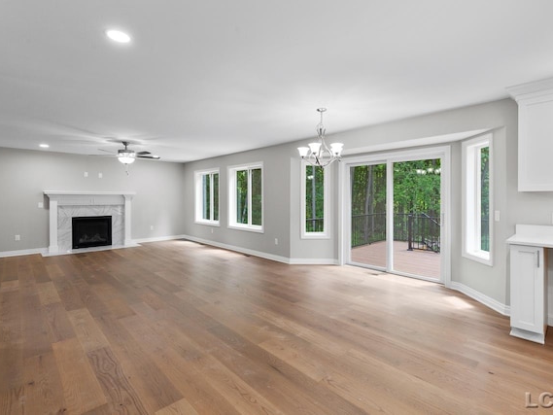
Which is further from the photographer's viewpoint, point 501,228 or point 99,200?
point 99,200

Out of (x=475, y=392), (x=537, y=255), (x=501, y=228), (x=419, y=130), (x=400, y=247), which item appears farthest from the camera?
(x=400, y=247)

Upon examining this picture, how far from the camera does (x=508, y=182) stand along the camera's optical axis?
3261 millimetres

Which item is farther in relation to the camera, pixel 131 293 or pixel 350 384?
pixel 131 293

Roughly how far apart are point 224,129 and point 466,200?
3.81m

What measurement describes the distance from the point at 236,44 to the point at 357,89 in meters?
1.47

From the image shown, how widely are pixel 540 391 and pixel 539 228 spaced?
1.73 meters

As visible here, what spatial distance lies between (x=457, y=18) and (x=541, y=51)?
1.00 meters

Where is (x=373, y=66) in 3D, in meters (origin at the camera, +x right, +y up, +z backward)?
(0.86, 1.24, -2.61)

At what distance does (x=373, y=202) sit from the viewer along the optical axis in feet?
17.7

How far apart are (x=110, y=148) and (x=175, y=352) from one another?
562 centimetres

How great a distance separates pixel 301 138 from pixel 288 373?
4.31 m

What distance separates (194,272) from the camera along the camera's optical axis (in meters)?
5.31

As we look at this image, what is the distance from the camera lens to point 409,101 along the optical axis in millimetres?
3509

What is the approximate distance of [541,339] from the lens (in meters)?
2.68

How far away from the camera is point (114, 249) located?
7658 mm

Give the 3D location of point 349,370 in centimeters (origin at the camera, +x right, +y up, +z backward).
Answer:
(56, -125, -228)

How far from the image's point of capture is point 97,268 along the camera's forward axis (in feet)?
18.5

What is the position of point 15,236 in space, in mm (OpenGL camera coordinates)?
(-5918, -660, -6881)

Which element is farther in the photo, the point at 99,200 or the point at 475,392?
the point at 99,200

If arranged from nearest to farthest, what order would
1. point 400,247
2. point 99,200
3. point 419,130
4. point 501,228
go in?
point 501,228, point 419,130, point 400,247, point 99,200

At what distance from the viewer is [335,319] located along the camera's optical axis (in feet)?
10.7

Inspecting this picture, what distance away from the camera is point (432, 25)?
199 centimetres
